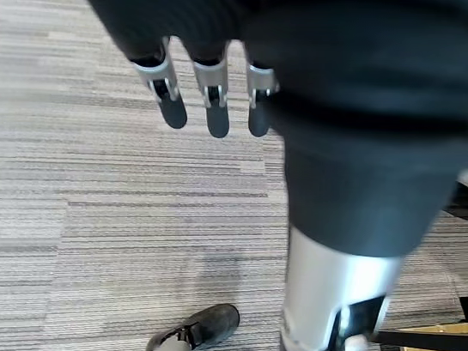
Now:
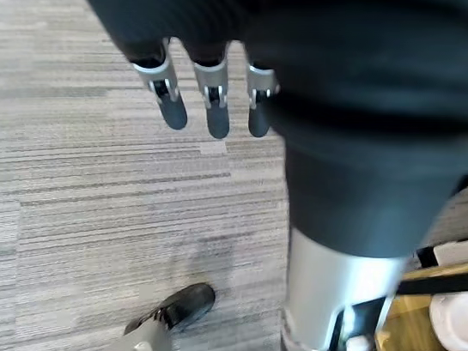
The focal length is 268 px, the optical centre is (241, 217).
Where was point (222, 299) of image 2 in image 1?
[247, 324]
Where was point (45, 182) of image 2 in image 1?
[93, 185]
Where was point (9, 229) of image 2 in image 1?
[54, 226]
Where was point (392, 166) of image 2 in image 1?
on the gripper
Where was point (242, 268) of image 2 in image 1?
[270, 293]
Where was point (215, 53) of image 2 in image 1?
on the gripper
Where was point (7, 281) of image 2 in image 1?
[44, 276]
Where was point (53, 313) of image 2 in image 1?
[82, 314]
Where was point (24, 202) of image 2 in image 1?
[72, 201]
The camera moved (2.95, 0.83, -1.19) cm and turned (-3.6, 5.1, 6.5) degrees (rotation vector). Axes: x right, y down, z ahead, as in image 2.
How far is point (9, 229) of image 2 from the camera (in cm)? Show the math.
Match in image 1: (54, 226)
Lens distortion: small
Corrected for the turn = (54, 226) rotated by (3.6, -5.1, -6.5) degrees = (18, 233)
Shift in x = 18 - 9 = 9 px, too small to triangulate
Estimated depth ≈ 56.7 cm
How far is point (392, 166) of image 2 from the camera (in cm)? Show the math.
Match in image 1: it moves with the camera, so can't triangulate
Estimated depth ≈ 6.6 cm
